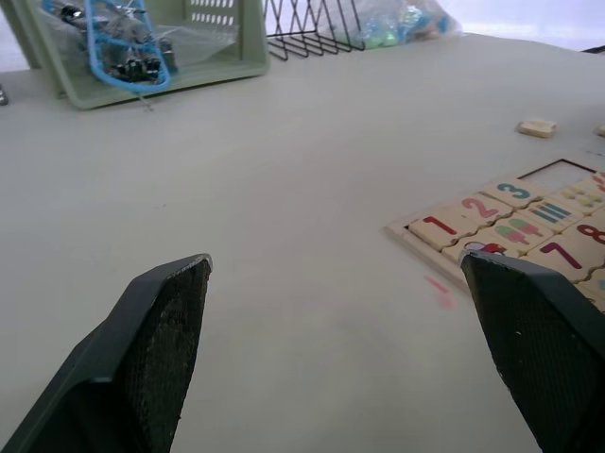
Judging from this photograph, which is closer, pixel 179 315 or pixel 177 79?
pixel 179 315

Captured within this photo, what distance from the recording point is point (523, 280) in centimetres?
7.5

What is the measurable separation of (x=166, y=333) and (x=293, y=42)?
71.1 centimetres

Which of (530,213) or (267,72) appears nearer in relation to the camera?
(530,213)

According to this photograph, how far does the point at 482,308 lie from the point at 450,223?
0.149 metres

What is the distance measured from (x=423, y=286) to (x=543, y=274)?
0.393 ft

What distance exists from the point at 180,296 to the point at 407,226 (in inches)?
6.98

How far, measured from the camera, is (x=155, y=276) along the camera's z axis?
7.4cm

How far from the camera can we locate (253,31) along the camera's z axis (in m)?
0.512

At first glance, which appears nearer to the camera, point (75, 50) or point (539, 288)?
point (539, 288)

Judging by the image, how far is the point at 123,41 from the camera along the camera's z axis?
1.389 ft

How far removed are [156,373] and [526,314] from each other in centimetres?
7.1

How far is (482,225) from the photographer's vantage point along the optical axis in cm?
23.1

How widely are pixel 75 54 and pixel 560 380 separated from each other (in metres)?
0.480

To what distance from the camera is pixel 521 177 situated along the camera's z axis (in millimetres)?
288

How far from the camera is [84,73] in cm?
39.5

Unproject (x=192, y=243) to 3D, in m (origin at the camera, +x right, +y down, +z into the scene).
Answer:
(-0.064, 0.011, 0.213)

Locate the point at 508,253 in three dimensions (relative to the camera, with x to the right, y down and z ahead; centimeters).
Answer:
(11.5, 1.6, 20.9)

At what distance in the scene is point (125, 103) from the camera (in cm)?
40.1

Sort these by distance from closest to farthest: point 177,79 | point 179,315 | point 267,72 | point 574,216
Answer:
point 179,315
point 574,216
point 177,79
point 267,72

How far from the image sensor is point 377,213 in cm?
24.3

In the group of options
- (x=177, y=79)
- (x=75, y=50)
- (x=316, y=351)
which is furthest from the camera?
(x=177, y=79)

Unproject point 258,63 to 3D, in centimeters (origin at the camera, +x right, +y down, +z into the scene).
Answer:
(-6.3, -22.1, 50.9)
